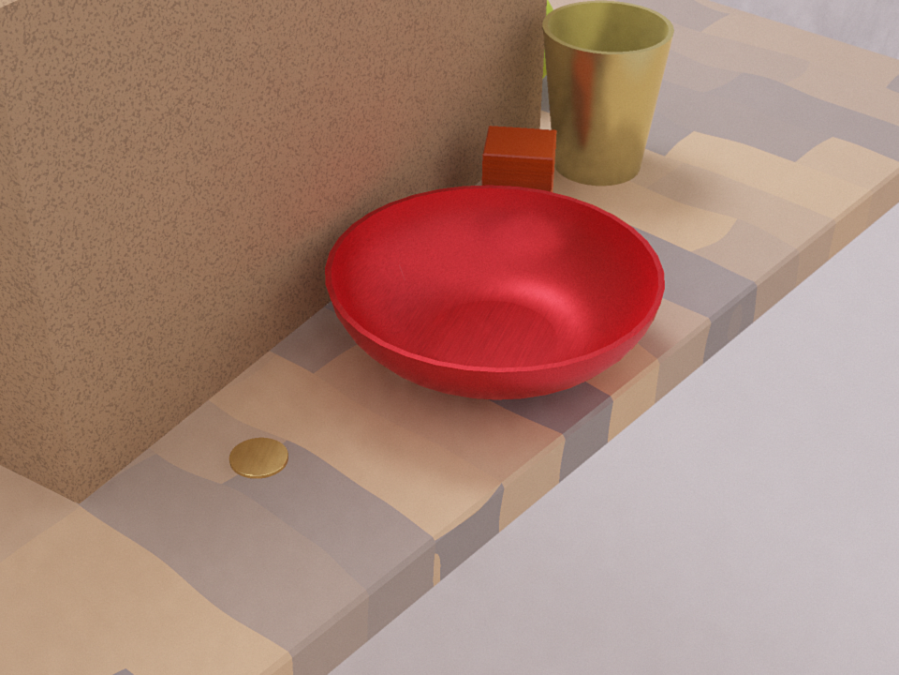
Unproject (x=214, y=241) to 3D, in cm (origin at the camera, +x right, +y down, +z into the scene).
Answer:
(-10.3, -4.2, 63.5)

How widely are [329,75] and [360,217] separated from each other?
8.9 cm

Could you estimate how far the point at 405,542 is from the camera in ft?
1.954

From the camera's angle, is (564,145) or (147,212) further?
(564,145)

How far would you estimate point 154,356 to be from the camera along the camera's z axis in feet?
2.048

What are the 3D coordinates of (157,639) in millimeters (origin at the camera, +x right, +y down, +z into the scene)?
(-111, 115, 551)

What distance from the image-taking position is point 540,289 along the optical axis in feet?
2.419

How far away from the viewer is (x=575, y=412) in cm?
66.7

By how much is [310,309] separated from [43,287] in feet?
0.633

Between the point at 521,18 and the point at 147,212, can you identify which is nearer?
the point at 147,212

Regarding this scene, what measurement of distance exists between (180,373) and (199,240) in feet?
0.204

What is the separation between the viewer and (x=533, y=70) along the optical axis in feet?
2.799

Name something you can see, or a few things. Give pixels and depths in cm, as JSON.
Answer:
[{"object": "cup", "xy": [603, 86], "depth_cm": 79.1}]

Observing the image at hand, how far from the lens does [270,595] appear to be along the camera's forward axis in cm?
57.0

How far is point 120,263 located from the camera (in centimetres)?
58.4

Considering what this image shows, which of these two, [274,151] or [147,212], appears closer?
[147,212]

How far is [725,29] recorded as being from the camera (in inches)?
40.09

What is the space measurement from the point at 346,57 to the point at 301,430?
0.175 metres
